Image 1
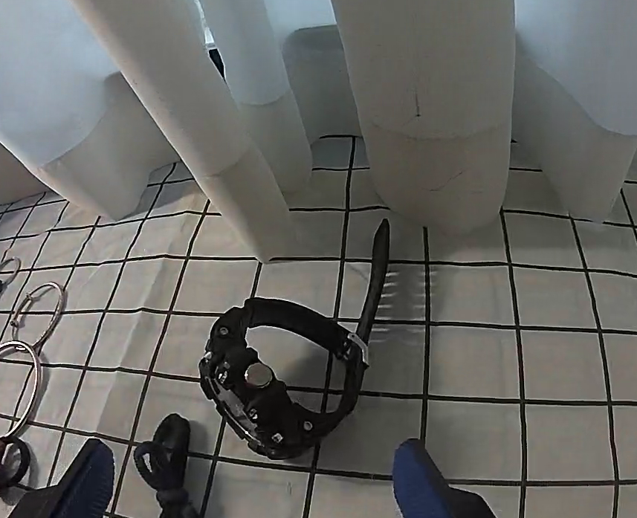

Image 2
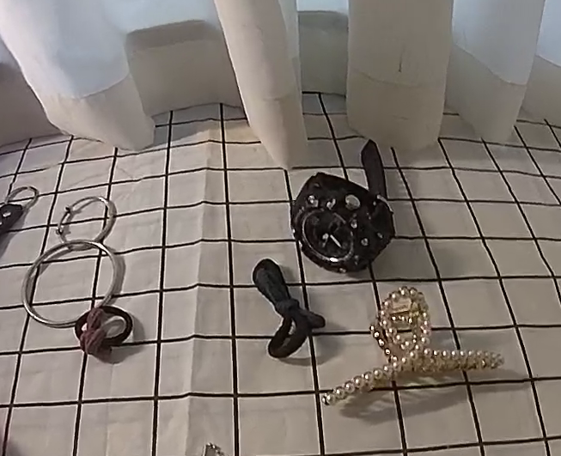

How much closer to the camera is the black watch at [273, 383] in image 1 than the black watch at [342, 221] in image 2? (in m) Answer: 0.167 m
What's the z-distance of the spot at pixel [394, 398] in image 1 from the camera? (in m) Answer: 0.200 m
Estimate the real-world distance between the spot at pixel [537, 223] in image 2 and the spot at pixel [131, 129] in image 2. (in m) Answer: 0.338 m
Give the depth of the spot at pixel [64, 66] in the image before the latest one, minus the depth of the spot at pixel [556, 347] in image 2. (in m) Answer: -0.063 m
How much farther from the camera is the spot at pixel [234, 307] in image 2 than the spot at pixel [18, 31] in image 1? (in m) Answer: 0.118 m
